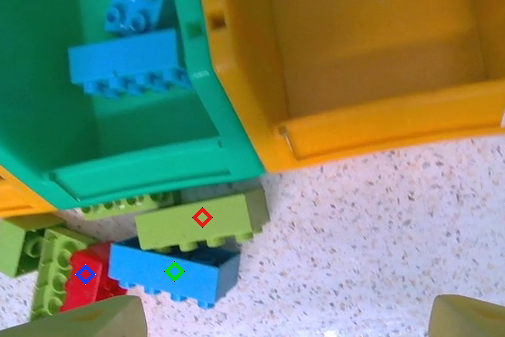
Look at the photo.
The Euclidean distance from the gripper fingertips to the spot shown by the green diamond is twelve centimetres.
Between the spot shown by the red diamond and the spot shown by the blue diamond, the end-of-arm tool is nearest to the spot shown by the red diamond.
